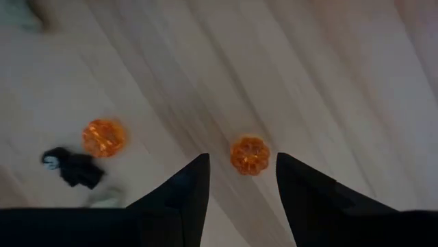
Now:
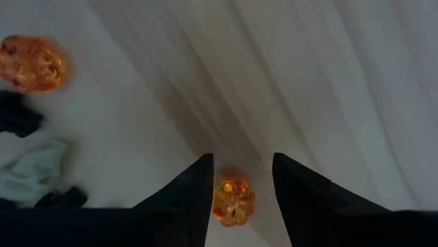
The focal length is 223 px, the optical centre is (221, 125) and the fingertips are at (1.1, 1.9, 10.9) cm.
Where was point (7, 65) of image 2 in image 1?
[89, 141]
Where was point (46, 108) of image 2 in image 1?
[107, 165]
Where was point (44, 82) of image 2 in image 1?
[110, 150]
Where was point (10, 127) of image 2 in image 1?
[81, 181]
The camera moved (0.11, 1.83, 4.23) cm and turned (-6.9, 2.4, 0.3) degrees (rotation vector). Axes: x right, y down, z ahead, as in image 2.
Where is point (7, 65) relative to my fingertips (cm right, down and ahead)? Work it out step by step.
In image 1: (89, 141)
Lens distortion: small
With the camera's turn undone = (89, 141) rotated by (6.9, -2.4, -0.3) degrees = (76, 115)
Shift in x = 76 - 7 = 69 px
Pixels from centre = 76 - 221 = -145 px
Depth = (focal length * move right - pixels from centre * move ahead) / shift = (223 * 0.11 - (-145) * 4.23) / 69 = (24.53 - (-613.35)) / 69 = 637.88 / 69 = 9.2 cm
Right of the camera = (x - centre x) * depth / focal length = (7 - 221) * 9.2 / 223 = -8.8 cm
Down from the camera = (y - centre y) * depth / focal length = (65 - 125) * 9.2 / 223 = -2.5 cm
From the fingertips = (right, down, depth) - fingertips = (-8.8, -2.5, 9.2) - (1.1, 1.9, 10.9) = (-9.9, -4.4, -1.7) cm
If I closed now, would that point be between the fingertips? no
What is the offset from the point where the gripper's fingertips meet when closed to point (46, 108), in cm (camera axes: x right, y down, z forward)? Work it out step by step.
In image 1: (107, 165)
Lens distortion: small
With the camera's turn undone = (107, 165) rotated by (6.9, -2.4, -0.3) degrees = (97, 139)
Shift in x = 97 - 46 = 51 px
Pixels from centre = 97 - 221 = -124 px
Depth = (focal length * move right - pixels from centre * move ahead) / shift = (223 * 0.11 - (-124) * 4.23) / 51 = (24.53 - (-524.52)) / 51 = 549.05 / 51 = 10.8 cm
Right of the camera = (x - centre x) * depth / focal length = (46 - 221) * 10.8 / 223 = -8.5 cm
Down from the camera = (y - centre y) * depth / focal length = (108 - 125) * 10.8 / 223 = -0.8 cm
From the fingertips = (right, down, depth) - fingertips = (-8.5, -0.8, 10.8) - (1.1, 1.9, 10.9) = (-9.6, -2.7, -0.1) cm
If I closed now, would that point be between the fingertips? no
